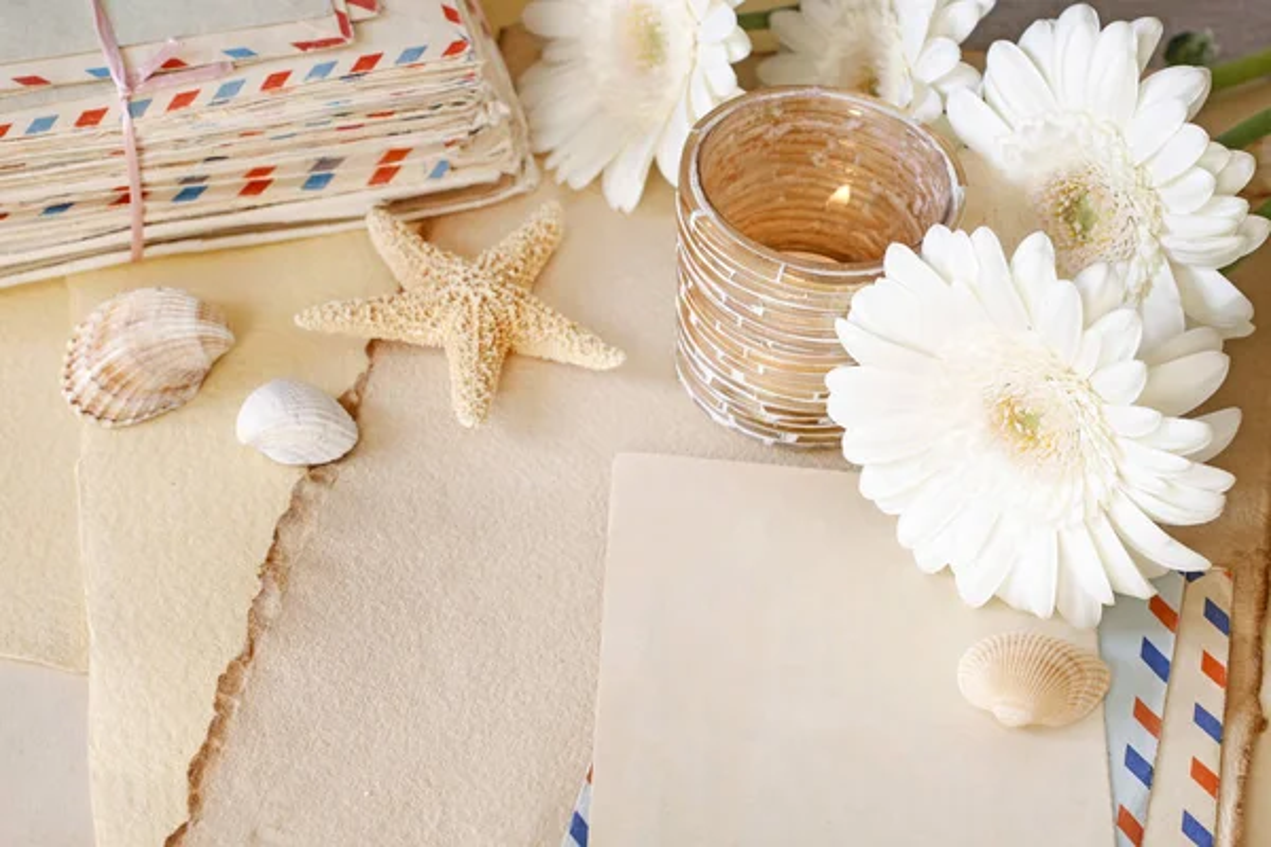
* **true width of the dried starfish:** 8.9 cm
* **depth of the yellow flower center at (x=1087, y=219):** 51.6 cm
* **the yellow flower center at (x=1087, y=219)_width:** 2.8 cm
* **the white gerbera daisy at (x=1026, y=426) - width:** 10.7 cm
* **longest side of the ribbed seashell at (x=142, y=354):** 4.8 cm
